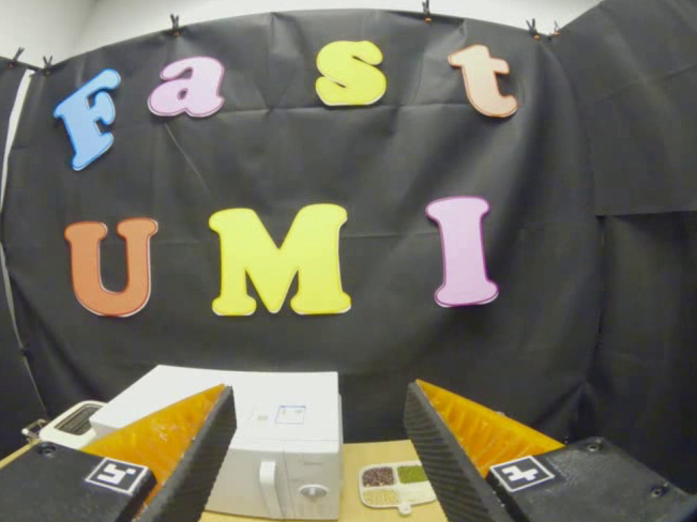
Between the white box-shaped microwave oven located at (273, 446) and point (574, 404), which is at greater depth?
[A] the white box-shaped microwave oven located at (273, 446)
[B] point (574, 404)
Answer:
B
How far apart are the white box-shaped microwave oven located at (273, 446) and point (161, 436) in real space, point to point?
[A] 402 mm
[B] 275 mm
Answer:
A
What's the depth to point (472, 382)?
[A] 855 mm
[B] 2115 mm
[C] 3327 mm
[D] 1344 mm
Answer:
A
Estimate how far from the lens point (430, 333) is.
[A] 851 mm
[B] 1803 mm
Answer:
A
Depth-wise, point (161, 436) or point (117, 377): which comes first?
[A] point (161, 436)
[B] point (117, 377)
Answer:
A
